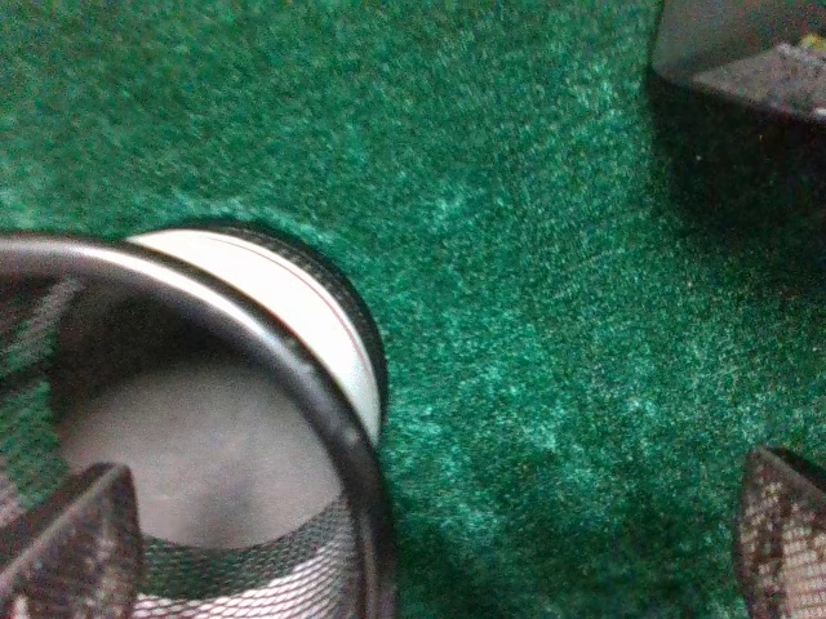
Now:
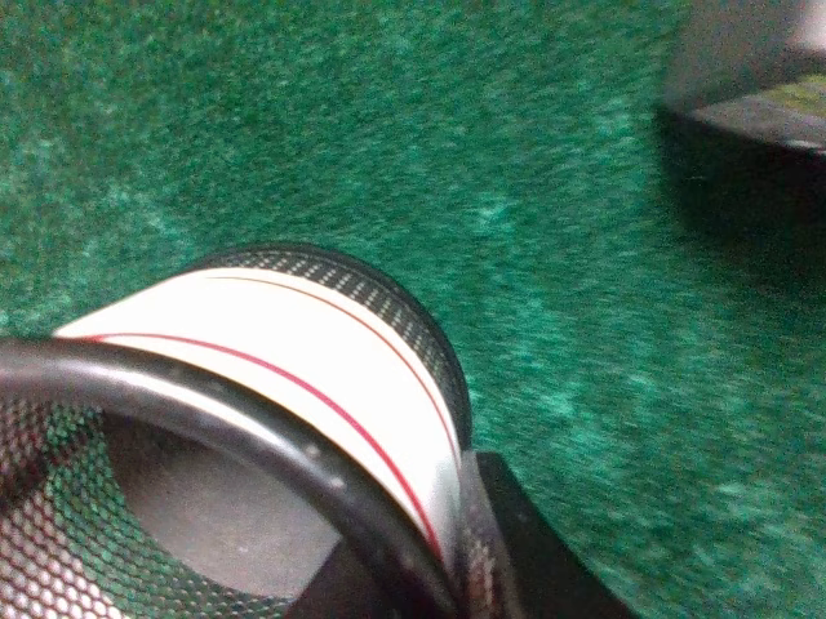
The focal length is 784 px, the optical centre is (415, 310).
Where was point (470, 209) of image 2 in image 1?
[423, 202]
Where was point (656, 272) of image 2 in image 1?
[653, 273]
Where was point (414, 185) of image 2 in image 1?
[353, 173]
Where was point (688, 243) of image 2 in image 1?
[689, 237]
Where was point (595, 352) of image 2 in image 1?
[584, 372]
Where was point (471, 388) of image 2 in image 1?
[436, 422]
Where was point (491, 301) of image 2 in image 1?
[454, 313]
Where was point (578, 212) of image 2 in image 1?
[555, 202]
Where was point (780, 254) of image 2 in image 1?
[799, 247]
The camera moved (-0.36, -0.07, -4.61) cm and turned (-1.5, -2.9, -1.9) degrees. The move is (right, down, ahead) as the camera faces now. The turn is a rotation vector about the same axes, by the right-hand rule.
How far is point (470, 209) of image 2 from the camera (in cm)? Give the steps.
In image 1: (423, 202)
Lens distortion: small
With the camera's turn undone = (423, 202) rotated by (1.5, 2.9, 1.9) degrees = (467, 182)
Shift in y = 182 - 209 = -27 px
Pixels from centre = 182 - 310 = -128 px
Depth = (focal length * move down - pixels from centre * move ahead) / shift = (784 * (-0.07) - (-128) * (-4.61)) / (-27) = (-54.88 - 590.08) / (-27) = -644.96 / (-27) = 23.9 cm
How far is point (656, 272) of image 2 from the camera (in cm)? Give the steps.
In image 1: (653, 273)
Lens distortion: small
With the camera's turn undone = (653, 273) rotated by (1.5, 2.9, 1.9) degrees = (699, 260)
Shift in x = 699 - 656 = 43 px
Pixels from centre = 699 - 415 = 284 px
Depth = (focal length * move right - pixels from centre * move ahead) / shift = (784 * (-0.36) - 284 * (-4.61)) / 43 = (-282.24 - (-1309.24)) / 43 = 1027 / 43 = 23.9 cm
